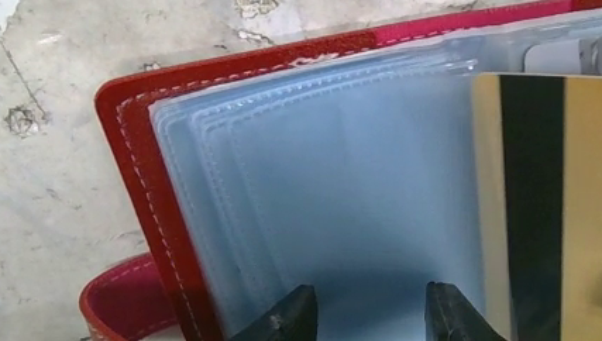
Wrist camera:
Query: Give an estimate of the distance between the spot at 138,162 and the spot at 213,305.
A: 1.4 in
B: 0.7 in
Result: A: 1.4 in
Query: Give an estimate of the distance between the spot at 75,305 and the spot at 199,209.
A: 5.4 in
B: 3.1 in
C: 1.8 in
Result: C: 1.8 in
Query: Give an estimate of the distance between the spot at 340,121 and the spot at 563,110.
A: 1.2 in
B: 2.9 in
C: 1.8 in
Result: C: 1.8 in
